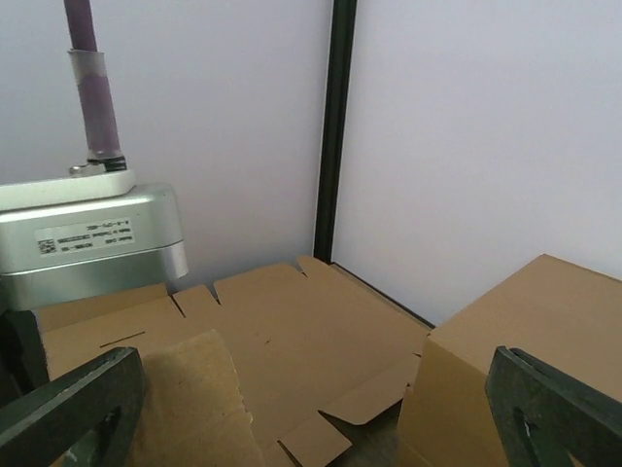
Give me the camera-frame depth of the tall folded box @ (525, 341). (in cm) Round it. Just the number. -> 30
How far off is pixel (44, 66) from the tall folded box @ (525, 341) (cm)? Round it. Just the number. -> 59
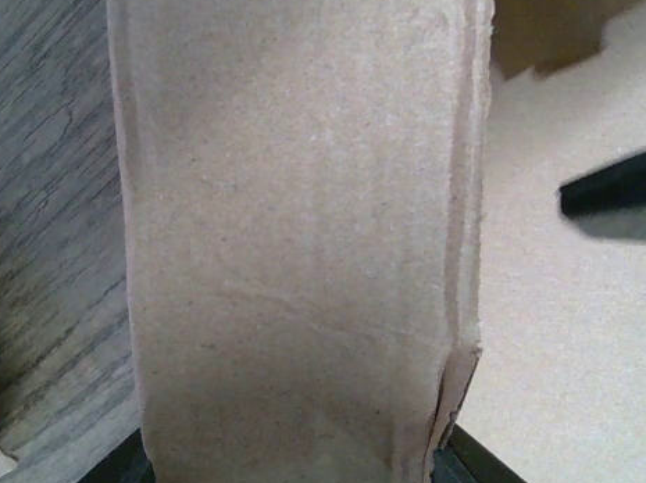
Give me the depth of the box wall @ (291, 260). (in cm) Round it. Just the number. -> 7
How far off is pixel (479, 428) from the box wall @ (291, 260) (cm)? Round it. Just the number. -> 13
